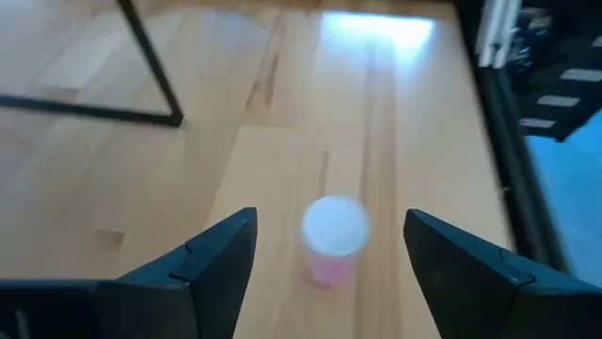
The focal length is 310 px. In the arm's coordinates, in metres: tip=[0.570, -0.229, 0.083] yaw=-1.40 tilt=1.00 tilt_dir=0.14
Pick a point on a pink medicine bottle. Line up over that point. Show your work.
Pink medicine bottle: at (331, 247)
Spot straight below the gripper: (327, 244)
Gap right in the image ~ 0.002 m
Gap up in the image ~ -0.001 m
Image right, in the arm's axes = (cos(yaw), sin(yaw)) = (cos(-1.40), sin(-1.40)) = (0.170, -0.985)
Image up, in the arm's axes = (-sin(yaw), cos(yaw)) = (0.985, 0.170)
Move = gap right * image right + gap up * image up = 0.002 * (0.170, -0.985) + (-0.001) * (0.985, 0.170) = (-0.001, -0.002) m
Goal = tip + move = (0.570, -0.229) + (-0.001, -0.002) = (0.569, -0.231) m
Distance to move = sqrt((-0.001)**2 + (-0.002)**2) = 0.002 m
Lined up before the move (within 0.02 m)? 0.002 < 0.02, so yes
